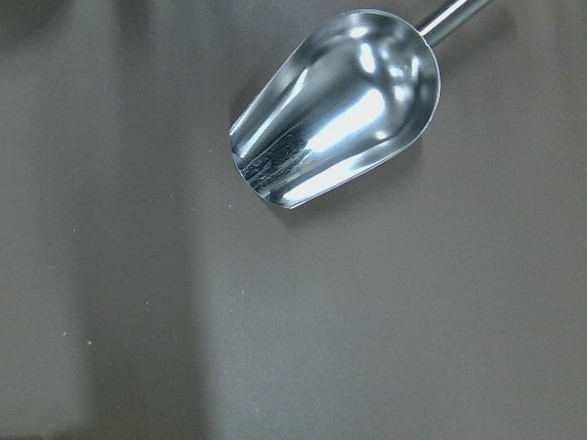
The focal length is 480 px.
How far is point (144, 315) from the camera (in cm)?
34.6
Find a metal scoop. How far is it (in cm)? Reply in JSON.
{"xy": [350, 100], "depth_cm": 32.0}
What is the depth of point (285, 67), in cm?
31.5
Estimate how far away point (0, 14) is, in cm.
34.7
